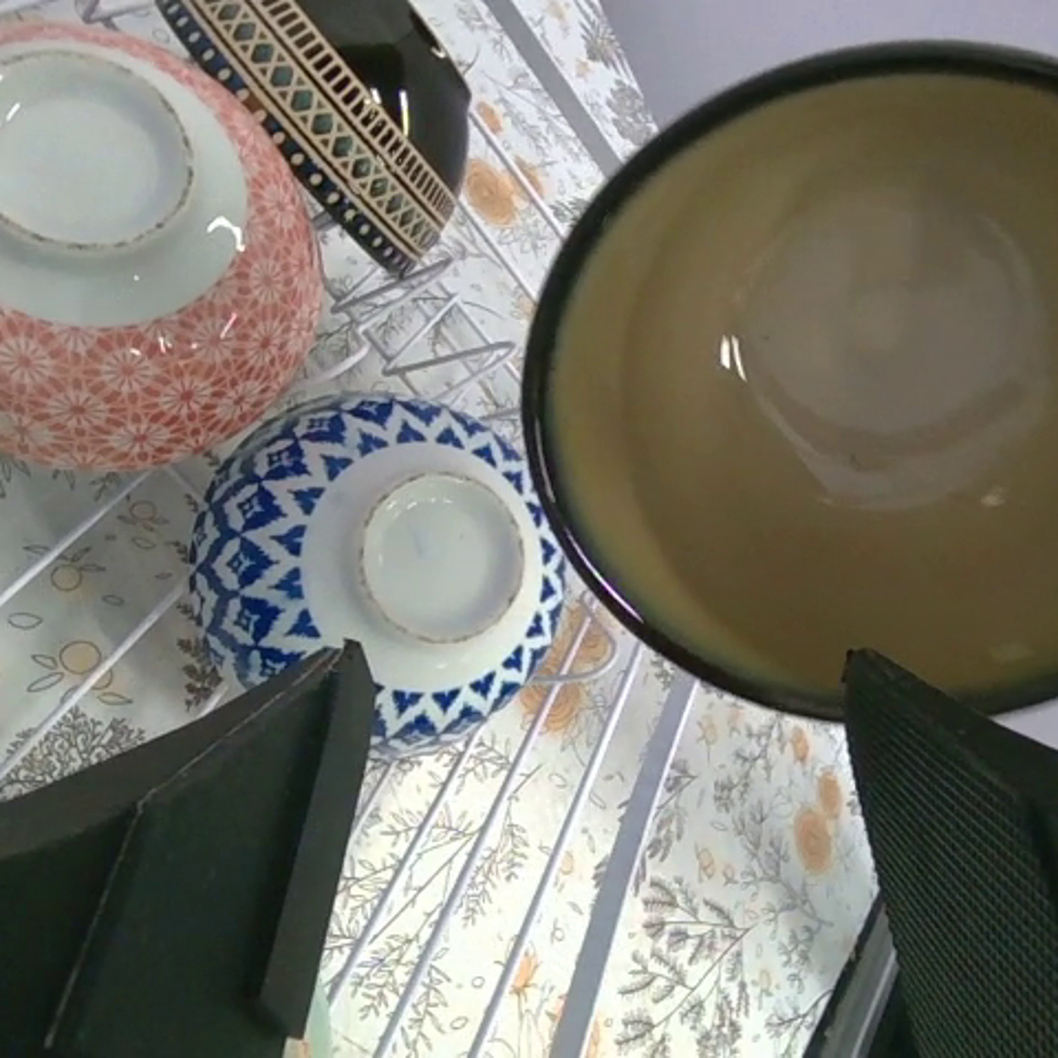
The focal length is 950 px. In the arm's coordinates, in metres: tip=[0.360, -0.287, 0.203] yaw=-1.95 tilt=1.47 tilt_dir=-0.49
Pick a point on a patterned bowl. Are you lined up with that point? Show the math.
Patterned bowl: at (80, 285)
Spot straight below the gripper: (82, 847)
Gap right in the image: about -0.069 m
Gap up in the image: about 0.094 m
Image right, in the arm's axes = (cos(yaw), sin(yaw)) = (cos(-1.95), sin(-1.95)) = (-0.370, -0.929)
Image up, in the arm's axes = (-sin(yaw), cos(yaw)) = (0.929, -0.370)
Move = gap right * image right + gap up * image up = -0.069 * (-0.370, -0.929) + 0.094 * (0.929, -0.370) = (0.113, 0.029) m
New position = tip + move = (0.360, -0.287) + (0.113, 0.029) = (0.473, -0.258) m
Distance to move = sqrt(0.113^2 + 0.029^2) = 0.117 m
Lined up (within 0.02 m)? 0.117 >= 0.02, so no
